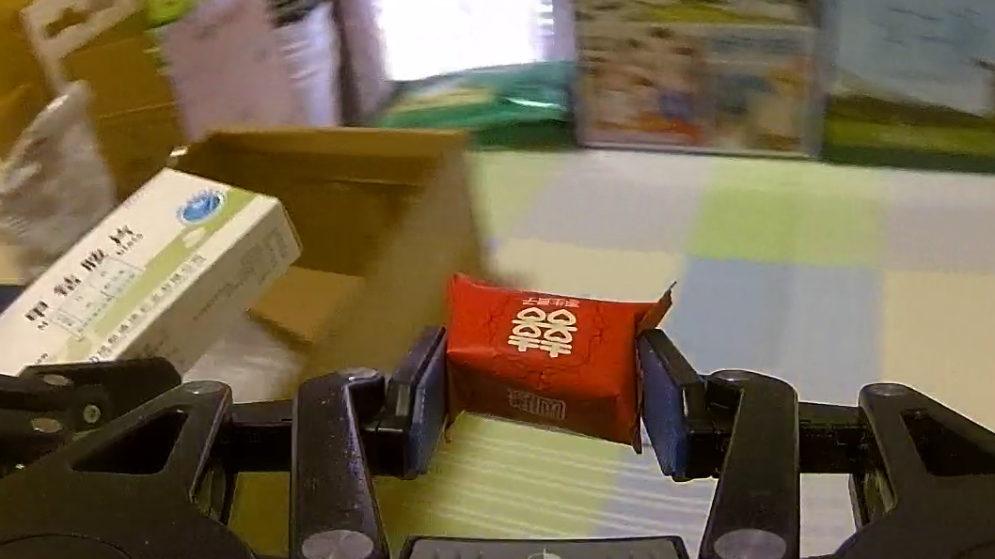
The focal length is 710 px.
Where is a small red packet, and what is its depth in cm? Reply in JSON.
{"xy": [542, 359], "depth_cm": 13.2}
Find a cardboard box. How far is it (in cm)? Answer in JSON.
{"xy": [975, 50], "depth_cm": 50.3}
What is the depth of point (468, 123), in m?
0.679
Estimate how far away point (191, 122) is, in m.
1.133
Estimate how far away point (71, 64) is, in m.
1.094
